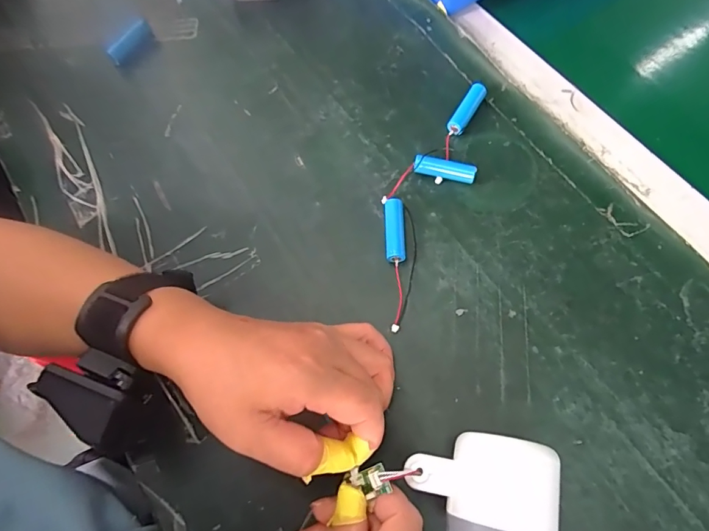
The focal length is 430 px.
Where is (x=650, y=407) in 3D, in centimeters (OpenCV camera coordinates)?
(19.7, 9.4, 26.7)

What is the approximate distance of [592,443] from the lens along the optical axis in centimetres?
26.4

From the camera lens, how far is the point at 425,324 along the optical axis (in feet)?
1.011

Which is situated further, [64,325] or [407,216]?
[407,216]

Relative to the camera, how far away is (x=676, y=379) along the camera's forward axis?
271mm

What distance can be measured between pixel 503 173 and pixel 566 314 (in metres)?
0.126

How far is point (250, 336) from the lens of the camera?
0.240 meters

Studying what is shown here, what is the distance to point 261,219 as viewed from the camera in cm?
35.4

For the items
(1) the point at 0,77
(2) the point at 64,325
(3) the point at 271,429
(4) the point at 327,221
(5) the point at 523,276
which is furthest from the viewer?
(1) the point at 0,77

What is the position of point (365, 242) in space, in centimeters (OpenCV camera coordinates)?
(1.0, -1.8, 33.7)

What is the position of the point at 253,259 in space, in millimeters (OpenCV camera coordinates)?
(-76, -5, 344)

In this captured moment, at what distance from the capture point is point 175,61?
433 mm

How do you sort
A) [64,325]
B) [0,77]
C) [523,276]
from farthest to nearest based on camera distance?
[0,77] → [523,276] → [64,325]

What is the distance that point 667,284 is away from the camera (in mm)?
296

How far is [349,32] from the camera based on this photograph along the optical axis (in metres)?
0.425

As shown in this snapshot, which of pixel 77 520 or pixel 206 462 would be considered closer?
pixel 77 520

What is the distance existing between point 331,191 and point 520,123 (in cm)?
17.4

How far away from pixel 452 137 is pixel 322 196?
12.3cm

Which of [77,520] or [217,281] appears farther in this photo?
[217,281]

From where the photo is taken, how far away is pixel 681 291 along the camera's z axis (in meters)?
0.292

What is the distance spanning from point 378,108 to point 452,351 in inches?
8.73

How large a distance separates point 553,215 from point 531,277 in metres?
0.058

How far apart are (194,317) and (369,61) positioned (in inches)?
11.15
